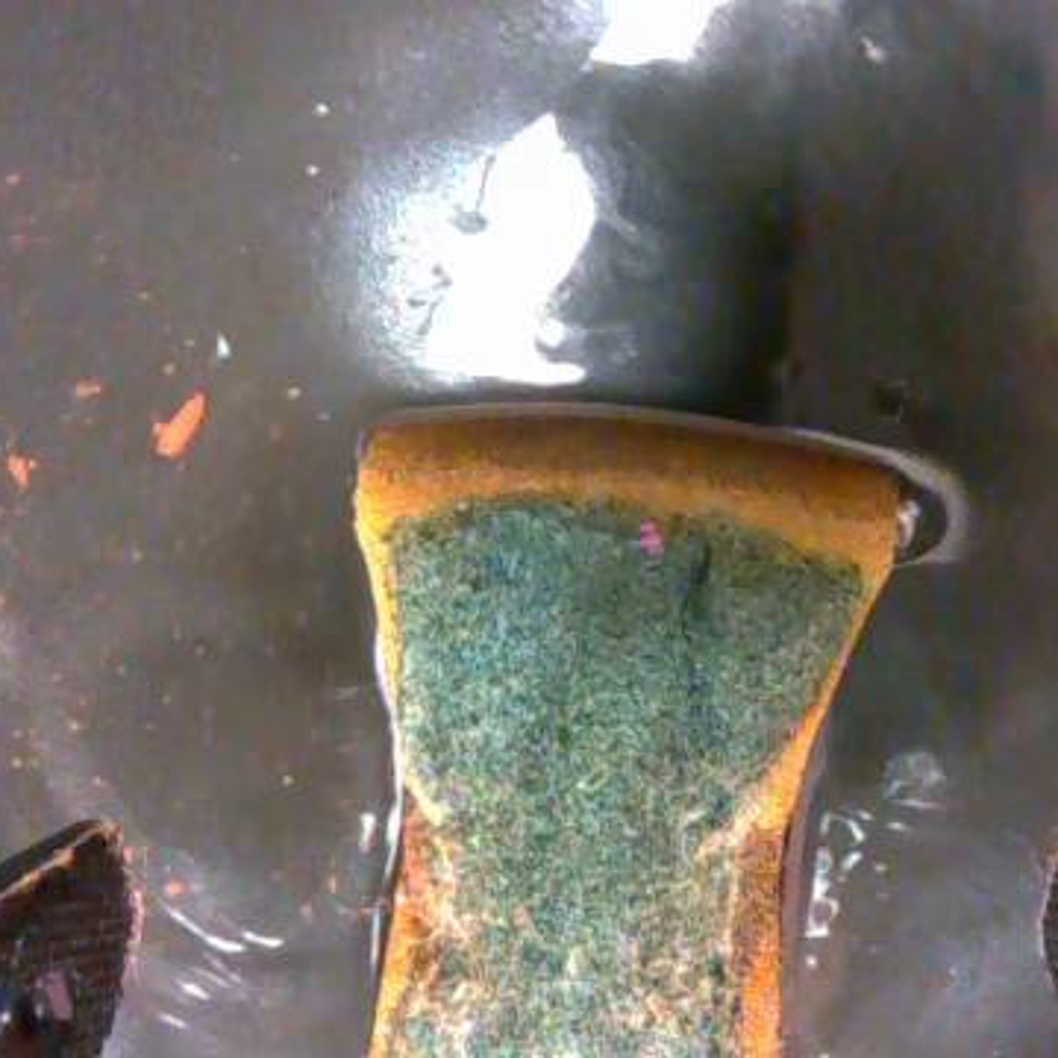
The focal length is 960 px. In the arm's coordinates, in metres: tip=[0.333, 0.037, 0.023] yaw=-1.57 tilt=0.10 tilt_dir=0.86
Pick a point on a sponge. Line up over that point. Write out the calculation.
Sponge: at (630, 562)
Spot straight below the gripper: (583, 869)
Gap right in the picture ≈ 0.004 m
Gap up in the picture ≈ 0.032 m
Picture right, in the arm's axes = (cos(yaw), sin(yaw)) = (cos(-1.57), sin(-1.57)) = (0.001, -1.000)
Picture up, in the arm's axes = (-sin(yaw), cos(yaw)) = (1.000, 0.001)
Move = gap right * picture right + gap up * picture up = 0.004 * (0.001, -1.000) + 0.032 * (1.000, 0.001) = (0.032, -0.004) m
Target = tip + move = (0.333, 0.037) + (0.032, -0.004) = (0.365, 0.033) m
Length of the move = sqrt(0.032^2 + (-0.004)^2) = 0.032 m
Already lined up (within 0.02 m)? 0.032 >= 0.02, so no
